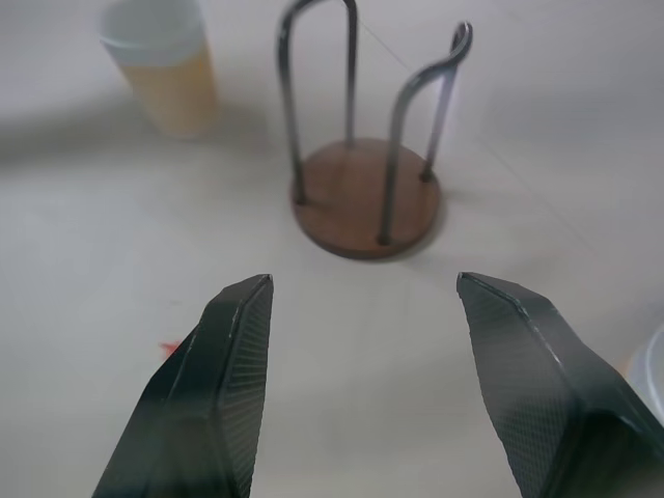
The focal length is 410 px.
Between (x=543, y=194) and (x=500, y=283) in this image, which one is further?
(x=543, y=194)

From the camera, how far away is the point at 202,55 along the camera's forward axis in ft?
0.956

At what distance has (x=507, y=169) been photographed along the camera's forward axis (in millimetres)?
309

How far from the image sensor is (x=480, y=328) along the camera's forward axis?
0.294ft

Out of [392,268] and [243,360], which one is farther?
[392,268]

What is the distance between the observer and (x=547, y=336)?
6.7 centimetres

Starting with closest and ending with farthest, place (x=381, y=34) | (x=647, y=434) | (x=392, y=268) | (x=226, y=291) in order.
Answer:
(x=647, y=434), (x=226, y=291), (x=392, y=268), (x=381, y=34)

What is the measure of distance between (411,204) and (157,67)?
0.657 feet

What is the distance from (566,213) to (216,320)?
289 millimetres

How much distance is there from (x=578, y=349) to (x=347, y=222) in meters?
0.217

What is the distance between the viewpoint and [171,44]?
0.897 feet

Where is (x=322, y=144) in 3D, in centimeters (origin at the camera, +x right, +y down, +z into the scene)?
(-0.4, -8.2, 32.3)

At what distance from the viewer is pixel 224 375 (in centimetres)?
6.3

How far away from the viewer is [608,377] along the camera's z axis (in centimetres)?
6.1

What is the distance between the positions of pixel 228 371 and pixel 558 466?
52 millimetres

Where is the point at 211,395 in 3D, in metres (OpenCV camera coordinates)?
(-0.017, 0.022, 0.060)

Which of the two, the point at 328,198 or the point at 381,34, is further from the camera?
the point at 381,34

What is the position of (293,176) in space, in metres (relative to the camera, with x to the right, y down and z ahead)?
(-0.025, -0.054, 0.308)

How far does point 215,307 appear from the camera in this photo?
0.077m

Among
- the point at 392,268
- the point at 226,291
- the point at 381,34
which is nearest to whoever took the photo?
the point at 226,291

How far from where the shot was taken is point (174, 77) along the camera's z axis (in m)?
0.289

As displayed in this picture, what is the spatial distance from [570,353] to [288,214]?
0.239 metres

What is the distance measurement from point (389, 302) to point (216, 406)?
200mm
